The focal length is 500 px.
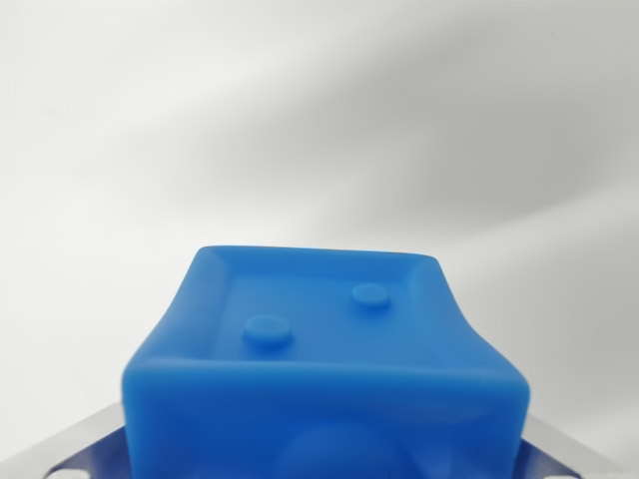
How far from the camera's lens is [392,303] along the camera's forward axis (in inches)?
3.65

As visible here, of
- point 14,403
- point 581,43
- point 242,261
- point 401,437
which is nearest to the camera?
point 401,437

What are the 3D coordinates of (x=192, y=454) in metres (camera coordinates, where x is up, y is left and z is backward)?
(-0.031, 0.020, -0.074)

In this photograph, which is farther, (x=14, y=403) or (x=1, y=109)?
(x=14, y=403)

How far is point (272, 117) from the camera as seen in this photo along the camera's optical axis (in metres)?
0.221

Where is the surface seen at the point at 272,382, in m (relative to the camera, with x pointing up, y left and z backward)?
(-0.020, 0.008, -0.070)

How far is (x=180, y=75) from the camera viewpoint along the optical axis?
217mm

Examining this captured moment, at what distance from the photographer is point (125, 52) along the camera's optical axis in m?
0.214

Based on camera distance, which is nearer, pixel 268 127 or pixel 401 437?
pixel 401 437

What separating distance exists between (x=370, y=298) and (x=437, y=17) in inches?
6.31

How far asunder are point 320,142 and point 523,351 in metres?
0.144

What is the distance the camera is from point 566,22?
8.19 inches

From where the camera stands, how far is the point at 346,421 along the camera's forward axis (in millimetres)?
72

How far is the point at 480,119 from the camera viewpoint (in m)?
0.220

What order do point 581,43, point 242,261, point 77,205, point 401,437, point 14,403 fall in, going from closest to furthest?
point 401,437
point 242,261
point 581,43
point 77,205
point 14,403

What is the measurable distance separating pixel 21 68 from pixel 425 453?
228 millimetres

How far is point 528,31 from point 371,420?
193 mm

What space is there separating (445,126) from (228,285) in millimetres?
156

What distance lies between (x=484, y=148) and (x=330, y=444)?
0.590 ft

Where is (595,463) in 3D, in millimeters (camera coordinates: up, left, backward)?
(-35, -42, -80)

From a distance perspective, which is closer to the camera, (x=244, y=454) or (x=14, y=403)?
(x=244, y=454)

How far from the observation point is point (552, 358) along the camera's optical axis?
25.4cm

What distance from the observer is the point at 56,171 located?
23.0 cm
